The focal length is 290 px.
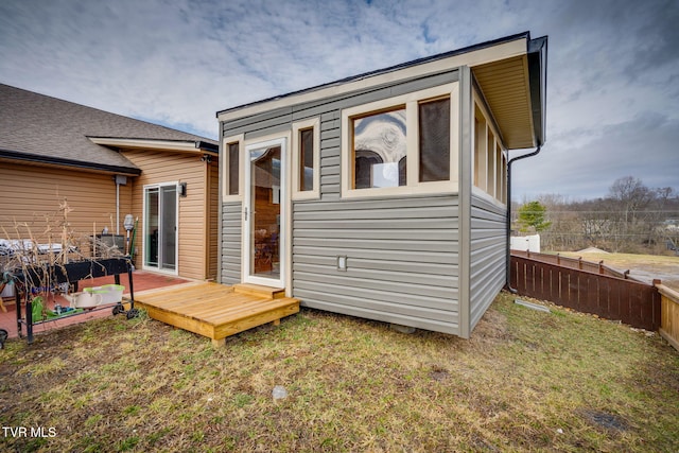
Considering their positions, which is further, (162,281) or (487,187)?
(162,281)

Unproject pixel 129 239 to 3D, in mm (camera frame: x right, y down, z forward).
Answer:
(-4995, 304, 6855)

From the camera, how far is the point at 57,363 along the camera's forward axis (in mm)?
2623

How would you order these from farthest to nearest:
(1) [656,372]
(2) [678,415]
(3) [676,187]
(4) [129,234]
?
(3) [676,187] > (4) [129,234] > (1) [656,372] > (2) [678,415]

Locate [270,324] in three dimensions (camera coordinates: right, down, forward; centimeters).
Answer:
(-90, 126, 372)

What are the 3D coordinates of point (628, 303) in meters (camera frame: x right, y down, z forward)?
(4.93, 1.32, 4.91)

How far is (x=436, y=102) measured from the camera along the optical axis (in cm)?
312

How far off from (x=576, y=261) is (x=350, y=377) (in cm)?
682

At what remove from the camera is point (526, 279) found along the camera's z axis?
6.35 m

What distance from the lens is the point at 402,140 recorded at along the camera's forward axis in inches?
128

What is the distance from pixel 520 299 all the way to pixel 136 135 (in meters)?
10.8

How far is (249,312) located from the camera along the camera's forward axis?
10.9ft

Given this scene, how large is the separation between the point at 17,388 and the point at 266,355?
6.24 ft

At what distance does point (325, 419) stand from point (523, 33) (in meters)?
3.72

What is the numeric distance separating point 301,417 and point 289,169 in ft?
9.85

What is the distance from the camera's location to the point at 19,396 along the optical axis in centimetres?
215

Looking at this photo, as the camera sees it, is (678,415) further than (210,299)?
No

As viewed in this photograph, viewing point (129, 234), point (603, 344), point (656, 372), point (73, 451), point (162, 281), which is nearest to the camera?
point (73, 451)

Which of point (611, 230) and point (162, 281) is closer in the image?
point (162, 281)

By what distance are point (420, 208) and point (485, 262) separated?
150cm

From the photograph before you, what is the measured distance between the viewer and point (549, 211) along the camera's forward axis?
1750 centimetres

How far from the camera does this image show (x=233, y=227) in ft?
15.3

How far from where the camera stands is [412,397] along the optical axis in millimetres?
2309
